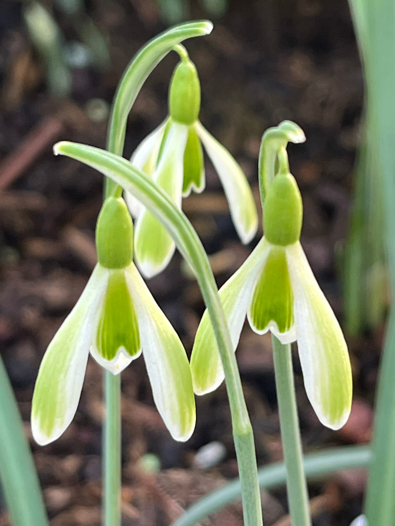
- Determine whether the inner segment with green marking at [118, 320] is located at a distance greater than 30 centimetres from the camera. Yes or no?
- No
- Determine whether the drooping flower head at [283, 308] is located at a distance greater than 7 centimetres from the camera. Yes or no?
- Yes
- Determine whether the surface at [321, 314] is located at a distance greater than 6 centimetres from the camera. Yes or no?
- Yes
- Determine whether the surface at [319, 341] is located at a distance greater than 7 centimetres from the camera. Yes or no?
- Yes
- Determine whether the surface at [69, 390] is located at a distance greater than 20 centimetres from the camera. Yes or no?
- No
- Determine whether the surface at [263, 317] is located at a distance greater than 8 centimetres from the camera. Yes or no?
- Yes
